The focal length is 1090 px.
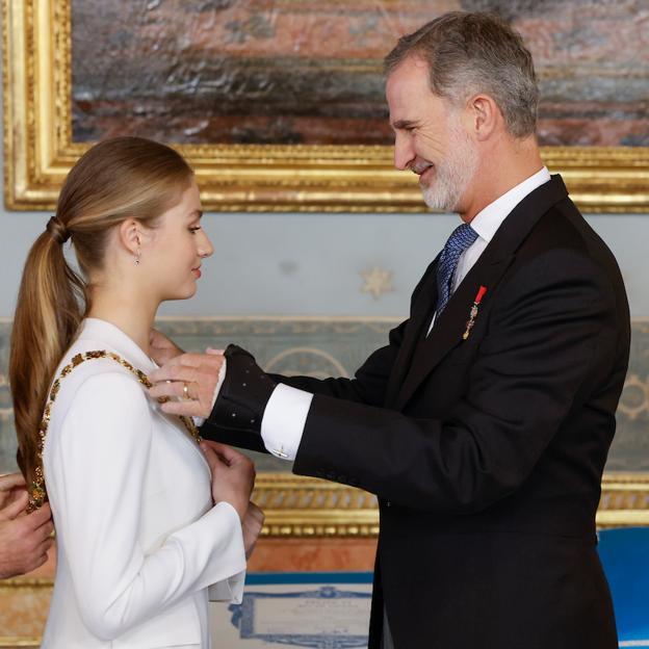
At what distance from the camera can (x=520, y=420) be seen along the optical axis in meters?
2.05

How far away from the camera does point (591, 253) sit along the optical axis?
7.16ft

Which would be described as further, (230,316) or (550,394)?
(230,316)

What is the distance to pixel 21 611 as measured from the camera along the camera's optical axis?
403 centimetres

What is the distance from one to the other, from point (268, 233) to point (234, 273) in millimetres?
196

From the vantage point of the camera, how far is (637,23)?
4113mm

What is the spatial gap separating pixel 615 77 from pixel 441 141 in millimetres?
1979

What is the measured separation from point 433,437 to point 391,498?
0.14m

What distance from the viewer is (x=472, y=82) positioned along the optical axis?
2371 mm

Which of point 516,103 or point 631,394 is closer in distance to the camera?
point 516,103

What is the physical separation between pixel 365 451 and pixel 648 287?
2.47 meters

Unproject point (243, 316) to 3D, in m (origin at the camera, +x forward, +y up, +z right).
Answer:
(4.08, 0.03, -0.30)

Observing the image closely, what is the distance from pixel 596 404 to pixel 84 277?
1.10 meters

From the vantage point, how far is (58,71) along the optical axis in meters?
3.97

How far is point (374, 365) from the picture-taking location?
2908mm

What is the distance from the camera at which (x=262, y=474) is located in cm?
409

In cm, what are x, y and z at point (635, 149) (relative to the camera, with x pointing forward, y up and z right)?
(414, 67, 118)

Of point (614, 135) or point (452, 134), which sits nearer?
point (452, 134)

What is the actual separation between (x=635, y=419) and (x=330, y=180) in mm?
1494

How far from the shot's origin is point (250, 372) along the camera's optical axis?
2.10m

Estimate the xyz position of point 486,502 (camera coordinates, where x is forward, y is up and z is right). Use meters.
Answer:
(2.07, -0.34, 0.31)
